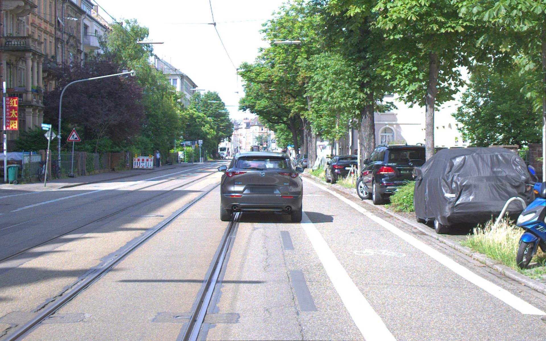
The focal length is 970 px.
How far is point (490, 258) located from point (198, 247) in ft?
14.8

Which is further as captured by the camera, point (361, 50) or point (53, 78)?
point (53, 78)

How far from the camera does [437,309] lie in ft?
32.6

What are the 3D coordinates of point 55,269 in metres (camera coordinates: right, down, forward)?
(-2.76, 1.30, 12.43)

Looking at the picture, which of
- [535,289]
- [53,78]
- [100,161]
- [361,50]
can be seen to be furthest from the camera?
[53,78]

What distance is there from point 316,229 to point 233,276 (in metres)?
7.31

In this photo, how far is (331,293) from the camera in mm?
10633

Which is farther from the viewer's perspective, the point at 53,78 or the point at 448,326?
the point at 53,78

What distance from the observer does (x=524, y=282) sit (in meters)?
12.6

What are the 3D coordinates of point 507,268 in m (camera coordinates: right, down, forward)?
(3.30, 1.41, 13.62)

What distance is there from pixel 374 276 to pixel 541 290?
6.69 ft

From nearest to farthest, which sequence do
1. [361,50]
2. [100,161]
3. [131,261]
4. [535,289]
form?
[535,289]
[131,261]
[361,50]
[100,161]

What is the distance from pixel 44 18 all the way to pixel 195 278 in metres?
68.5

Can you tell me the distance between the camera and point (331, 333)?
8.26 meters

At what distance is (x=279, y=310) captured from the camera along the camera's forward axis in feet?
31.2

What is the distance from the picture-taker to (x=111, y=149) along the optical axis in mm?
71173

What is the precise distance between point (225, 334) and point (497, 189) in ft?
36.4

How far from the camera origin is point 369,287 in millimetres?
11264

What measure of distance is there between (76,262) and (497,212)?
329 inches

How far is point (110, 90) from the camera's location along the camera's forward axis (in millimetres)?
72284

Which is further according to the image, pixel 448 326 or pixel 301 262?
pixel 301 262

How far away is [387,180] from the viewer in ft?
91.1

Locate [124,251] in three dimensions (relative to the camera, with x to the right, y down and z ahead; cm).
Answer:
(-225, 128, 1489)
